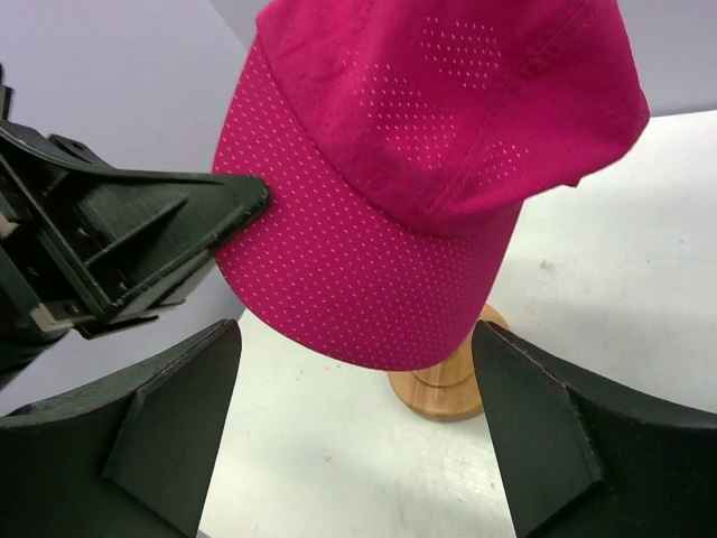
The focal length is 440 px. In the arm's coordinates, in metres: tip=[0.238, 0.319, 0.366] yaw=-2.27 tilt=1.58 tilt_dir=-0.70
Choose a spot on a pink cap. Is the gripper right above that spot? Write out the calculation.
Pink cap: at (399, 123)
Spot straight below the gripper: (554, 520)
Gap right in the picture ≈ 0.032 m (measured parallel to the ground, though from here the point appears left of the landing spot)
Gap up in the picture ≈ 0.072 m
Picture right, in the arm's axes = (cos(yaw), sin(yaw)) = (cos(-2.27), sin(-2.27)) = (-0.644, -0.765)
Picture up, in the arm's axes = (-sin(yaw), cos(yaw)) = (0.765, -0.644)
Move = gap right × picture right + gap up × picture up = 0.032 × (-0.644, -0.765) + 0.072 × (0.765, -0.644) = (0.034, -0.071) m
New position = tip + move = (0.238, 0.319) + (0.034, -0.071) = (0.272, 0.248) m
Distance to move = √(0.034² + (-0.071)²) = 0.079 m
Lined up (within 0.02 m)? 0.079 ≥ 0.02, so no
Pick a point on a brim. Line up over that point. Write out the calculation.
Brim: at (374, 294)
Spot straight below the gripper: (554, 520)
Gap right in the picture ≈ -0.006 m
Gap up in the picture ≈ 0.035 m
Picture right, in the arm's axes = (cos(yaw), sin(yaw)) = (cos(-2.27), sin(-2.27)) = (-0.644, -0.765)
Picture up, in the arm's axes = (-sin(yaw), cos(yaw)) = (0.765, -0.644)
Move = gap right × picture right + gap up × picture up = -0.006 × (-0.644, -0.765) + 0.035 × (0.765, -0.644) = (0.031, -0.018) m
New position = tip + move = (0.238, 0.319) + (0.031, -0.018) = (0.269, 0.301) m
Distance to move = √(0.031² + (-0.018)²) = 0.036 m
Already lined up (within 0.02 m)? 0.036 ≥ 0.02, so no
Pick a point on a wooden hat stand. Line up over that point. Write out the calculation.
Wooden hat stand: at (441, 391)
Spot straight below the gripper: (554, 520)
Gap right in the picture ≈ -0.082 m
Gap up in the picture ≈ 0.133 m
Picture right, in the arm's axes = (cos(yaw), sin(yaw)) = (cos(-2.27), sin(-2.27)) = (-0.644, -0.765)
Picture up, in the arm's axes = (-sin(yaw), cos(yaw)) = (0.765, -0.644)
Move = gap right × picture right + gap up × picture up = -0.082 × (-0.644, -0.765) + 0.133 × (0.765, -0.644) = (0.155, -0.023) m
New position = tip + move = (0.238, 0.319) + (0.155, -0.023) = (0.393, 0.296) m
Distance to move = √(0.155² + (-0.023)²) = 0.157 m
Already lined up (within 0.02 m)? 0.157 ≥ 0.02, so no
